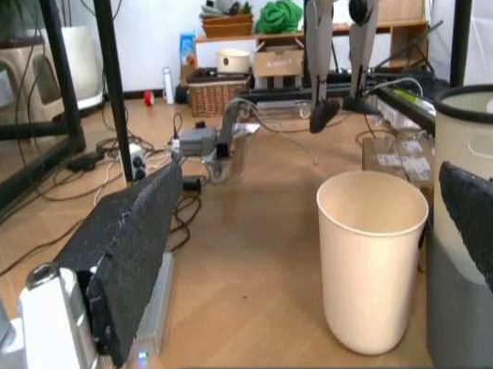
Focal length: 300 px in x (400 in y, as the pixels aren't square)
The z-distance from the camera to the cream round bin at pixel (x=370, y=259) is 21.8 in.
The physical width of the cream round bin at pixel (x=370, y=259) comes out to 7.3 in.
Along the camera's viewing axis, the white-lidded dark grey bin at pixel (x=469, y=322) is 19.5 in out.
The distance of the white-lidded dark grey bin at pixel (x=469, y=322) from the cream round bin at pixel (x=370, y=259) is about 6.7 in.
